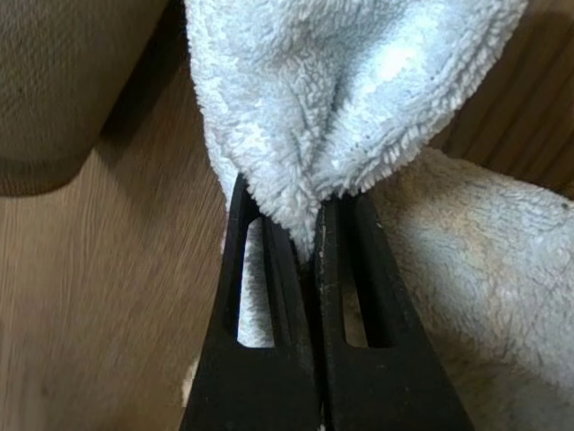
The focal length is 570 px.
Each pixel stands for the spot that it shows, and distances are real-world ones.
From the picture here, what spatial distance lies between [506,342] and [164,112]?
20.9 cm

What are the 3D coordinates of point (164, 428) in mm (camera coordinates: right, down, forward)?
(-81, 139, 370)

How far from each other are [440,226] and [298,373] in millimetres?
59

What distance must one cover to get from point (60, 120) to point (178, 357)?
0.163 m

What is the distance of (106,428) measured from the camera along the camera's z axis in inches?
16.22

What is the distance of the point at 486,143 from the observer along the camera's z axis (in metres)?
0.204

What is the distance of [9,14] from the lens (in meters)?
0.197

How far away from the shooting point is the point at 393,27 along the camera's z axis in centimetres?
10.2

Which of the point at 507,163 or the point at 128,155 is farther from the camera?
the point at 128,155

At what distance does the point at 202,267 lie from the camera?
0.308 m

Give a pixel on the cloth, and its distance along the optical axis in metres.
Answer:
[346,28], 0.101 metres

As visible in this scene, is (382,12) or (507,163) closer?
(382,12)

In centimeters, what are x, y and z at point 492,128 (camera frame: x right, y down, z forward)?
(7.0, -3.0, 20.2)

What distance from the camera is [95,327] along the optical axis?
38.7 cm

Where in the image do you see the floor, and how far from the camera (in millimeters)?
[81, 295], 386 millimeters

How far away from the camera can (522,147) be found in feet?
0.648

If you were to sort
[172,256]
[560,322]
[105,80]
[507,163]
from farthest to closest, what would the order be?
[172,256] > [105,80] > [507,163] > [560,322]

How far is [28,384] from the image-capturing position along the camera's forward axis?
1.583ft

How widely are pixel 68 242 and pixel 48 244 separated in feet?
0.092
